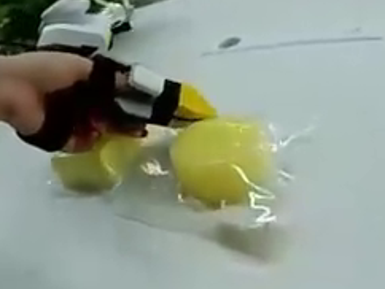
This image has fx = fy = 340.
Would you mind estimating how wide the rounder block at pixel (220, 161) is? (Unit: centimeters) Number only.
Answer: 8.2
